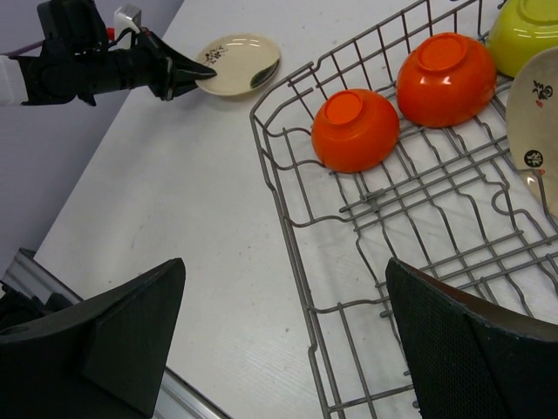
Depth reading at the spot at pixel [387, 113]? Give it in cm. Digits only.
39.3
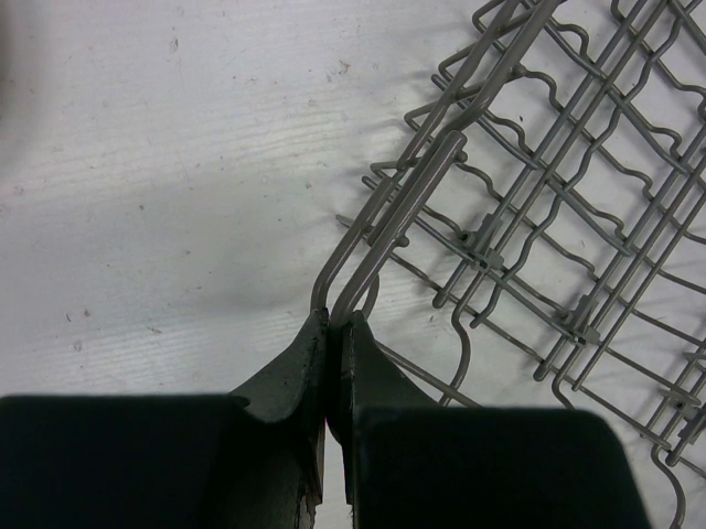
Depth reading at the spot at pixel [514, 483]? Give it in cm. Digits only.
3.1
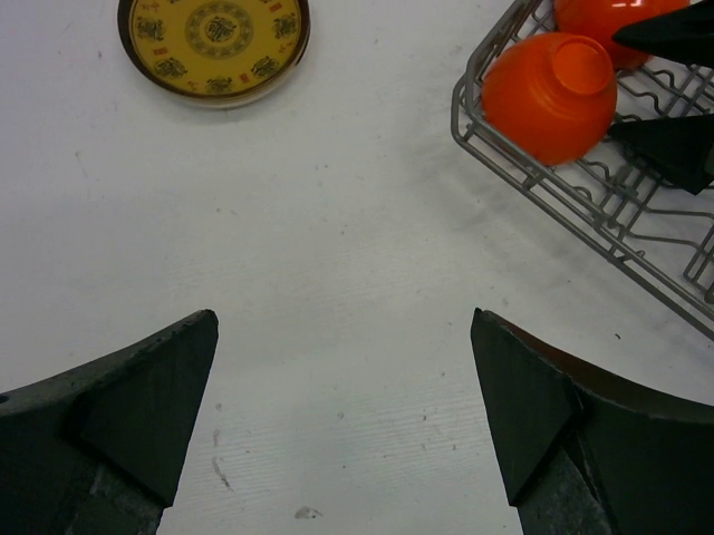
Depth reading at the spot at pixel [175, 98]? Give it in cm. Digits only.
36.2
